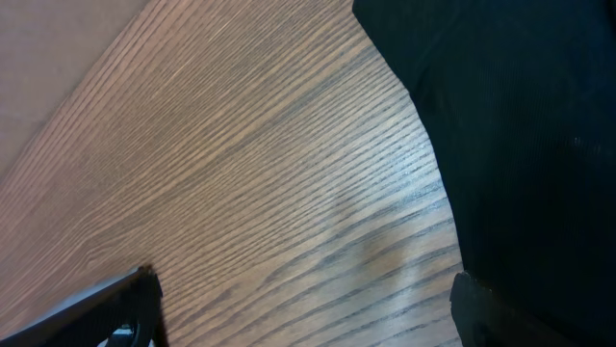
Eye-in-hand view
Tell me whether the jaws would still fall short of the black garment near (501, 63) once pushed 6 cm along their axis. yep
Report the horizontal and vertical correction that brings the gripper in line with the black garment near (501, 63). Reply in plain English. 9.1 cm right and 5.7 cm up should do it.
